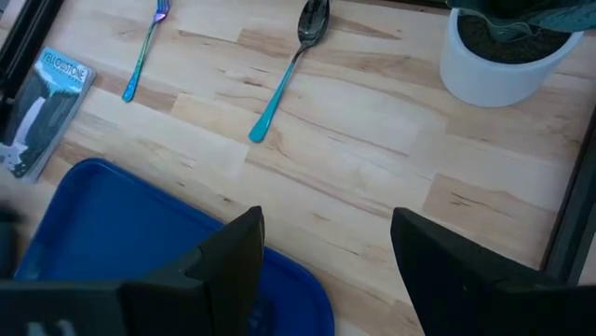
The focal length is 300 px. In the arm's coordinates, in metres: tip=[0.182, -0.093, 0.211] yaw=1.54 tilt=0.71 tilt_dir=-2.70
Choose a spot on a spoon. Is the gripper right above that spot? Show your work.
Spoon: at (293, 64)
Going straight down, the gripper lands at: (392, 243)
Error right in the image ≈ -0.107 m
Error up in the image ≈ 0.225 m
Image right, in the arm's axes = (cos(yaw), sin(yaw)) = (cos(1.54), sin(1.54)) = (0.031, 1.000)
Image up, in the arm's axes = (-sin(yaw), cos(yaw)) = (-1.000, 0.031)
Move = error right · image right + error up · image up = -0.107 · (0.031, 1.000) + 0.225 · (-1.000, 0.031) = (-0.228, -0.100) m
New position = tip + move = (0.182, -0.093) + (-0.228, -0.100) = (-0.046, -0.193) m
Distance to move = √((-0.228)² + (-0.100)²) = 0.249 m
Lined up (within 0.02 m)? 0.249 ≥ 0.02, so no
